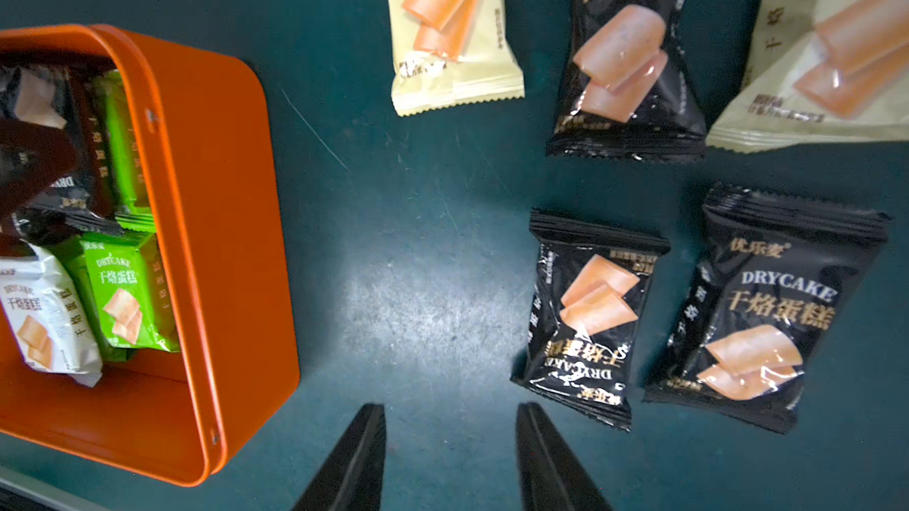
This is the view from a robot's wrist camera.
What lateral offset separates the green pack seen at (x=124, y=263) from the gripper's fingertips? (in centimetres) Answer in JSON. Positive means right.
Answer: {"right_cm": -17.2}
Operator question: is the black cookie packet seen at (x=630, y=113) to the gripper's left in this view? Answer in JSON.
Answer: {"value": false}
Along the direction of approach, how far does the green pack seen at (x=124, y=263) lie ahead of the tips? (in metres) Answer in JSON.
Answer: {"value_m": 0.094}
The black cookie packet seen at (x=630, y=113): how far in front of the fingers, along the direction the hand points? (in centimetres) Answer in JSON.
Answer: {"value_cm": 6.1}
